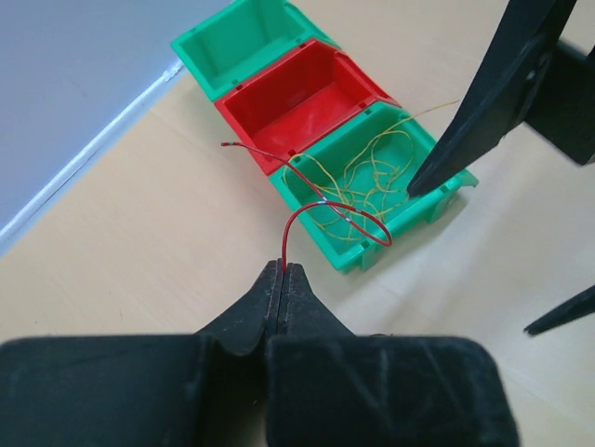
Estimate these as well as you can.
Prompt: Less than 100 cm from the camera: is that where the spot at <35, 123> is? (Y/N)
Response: Y.

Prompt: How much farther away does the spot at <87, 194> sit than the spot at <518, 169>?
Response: Estimated 8.3 cm.

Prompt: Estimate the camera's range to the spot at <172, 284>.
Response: About 42.4 cm from the camera.

